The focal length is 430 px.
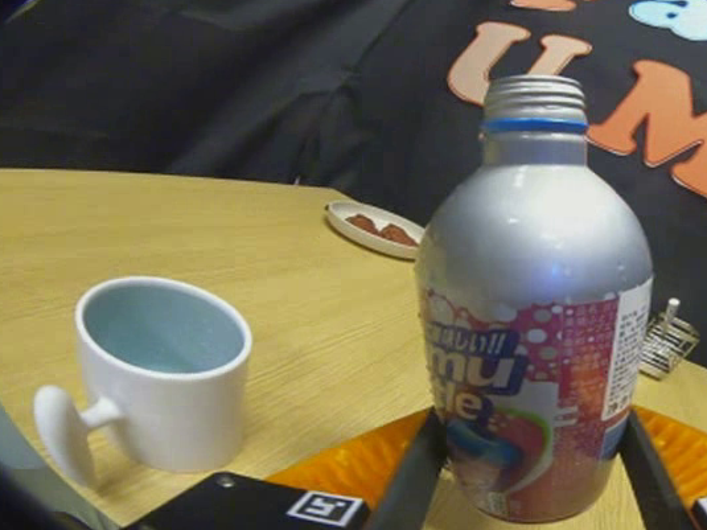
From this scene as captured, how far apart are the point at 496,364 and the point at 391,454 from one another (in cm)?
4.9

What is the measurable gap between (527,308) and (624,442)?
77 mm

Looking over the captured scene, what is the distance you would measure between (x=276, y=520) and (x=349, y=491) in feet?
0.090

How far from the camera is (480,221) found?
0.099m

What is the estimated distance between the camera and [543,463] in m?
0.105

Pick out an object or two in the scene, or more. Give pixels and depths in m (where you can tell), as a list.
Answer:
- silver aluminium bottle [534, 300]: 0.090 m
- wooden table [300, 300]
- white mug [160, 372]

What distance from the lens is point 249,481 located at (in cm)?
9.2

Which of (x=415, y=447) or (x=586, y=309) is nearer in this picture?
(x=586, y=309)

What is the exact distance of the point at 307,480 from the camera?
0.339 ft

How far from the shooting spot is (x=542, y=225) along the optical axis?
0.297 feet

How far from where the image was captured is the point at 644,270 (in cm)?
9.0

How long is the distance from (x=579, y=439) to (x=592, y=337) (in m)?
0.040

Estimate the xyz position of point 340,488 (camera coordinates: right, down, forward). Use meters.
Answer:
(-0.010, 0.066, 0.098)

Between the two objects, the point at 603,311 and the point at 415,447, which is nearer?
the point at 603,311

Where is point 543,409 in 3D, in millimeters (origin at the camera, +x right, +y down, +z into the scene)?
(47, 45, 98)

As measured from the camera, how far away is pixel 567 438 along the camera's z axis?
0.330 feet

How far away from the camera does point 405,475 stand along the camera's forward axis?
0.337 feet
